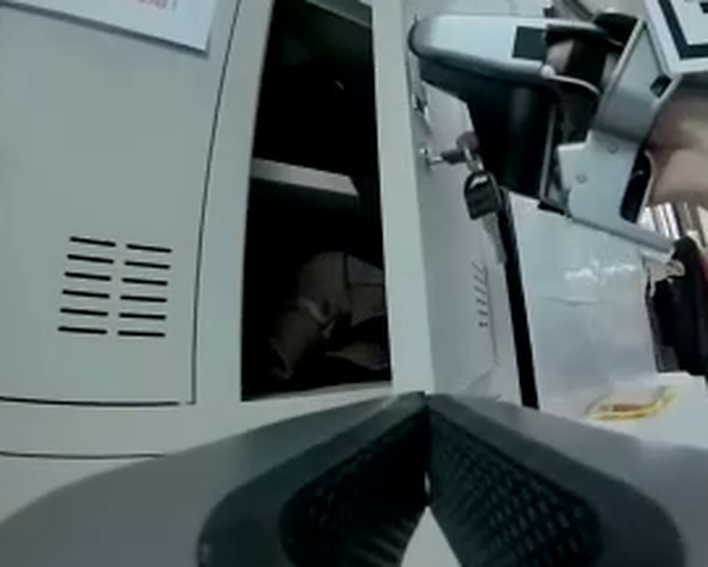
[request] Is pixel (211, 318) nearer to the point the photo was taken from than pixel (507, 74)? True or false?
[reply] false
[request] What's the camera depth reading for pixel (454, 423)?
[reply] roughly 10.3cm
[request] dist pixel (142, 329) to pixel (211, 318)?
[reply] roughly 4.5cm
